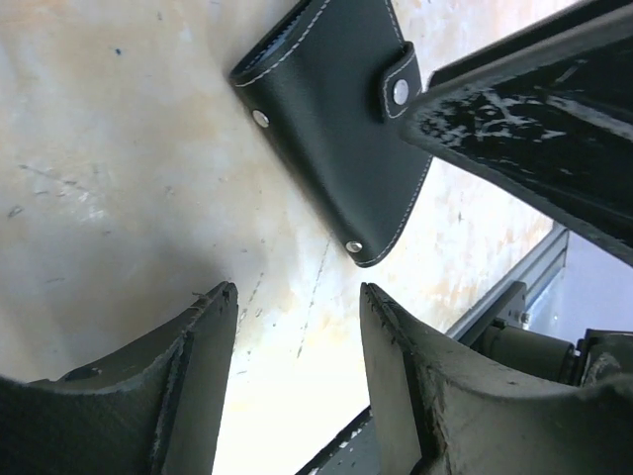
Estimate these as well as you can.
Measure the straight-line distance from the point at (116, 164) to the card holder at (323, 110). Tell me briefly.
My estimate is 0.071 m.

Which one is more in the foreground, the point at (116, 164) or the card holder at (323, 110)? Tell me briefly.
That's the point at (116, 164).

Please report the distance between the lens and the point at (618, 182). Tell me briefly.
Depth: 0.099 m.

